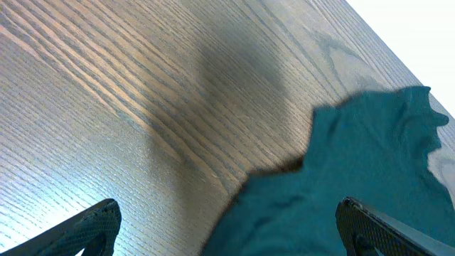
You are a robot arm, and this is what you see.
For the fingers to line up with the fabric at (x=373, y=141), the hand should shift 21.3 cm right.
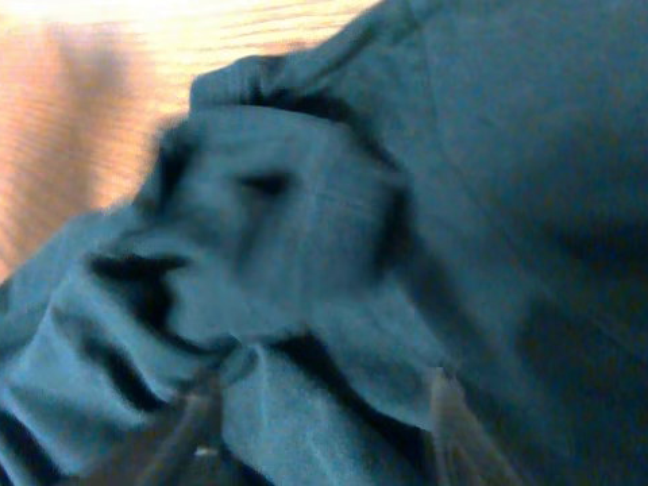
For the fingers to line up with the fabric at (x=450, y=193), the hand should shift 3.7 cm right.
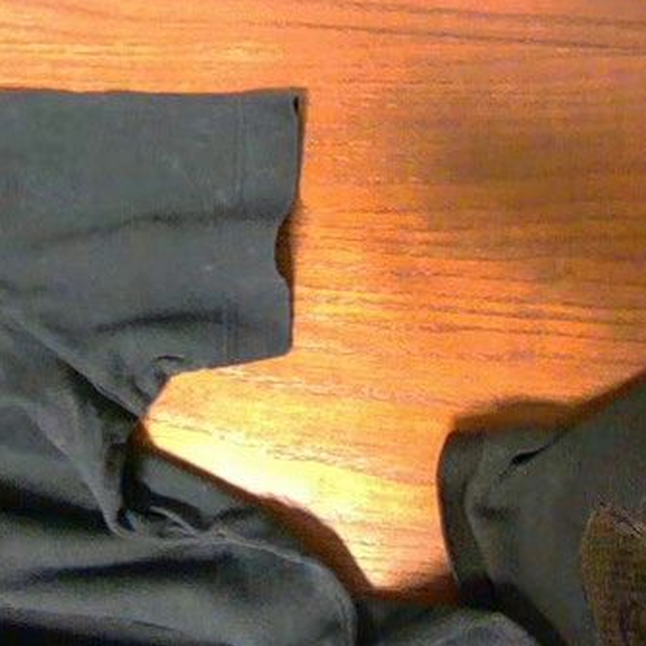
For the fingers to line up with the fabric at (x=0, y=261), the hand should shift 11.9 cm left.
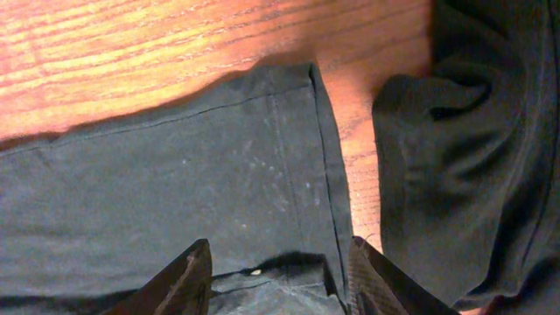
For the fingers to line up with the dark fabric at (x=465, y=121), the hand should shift 7.9 cm right.
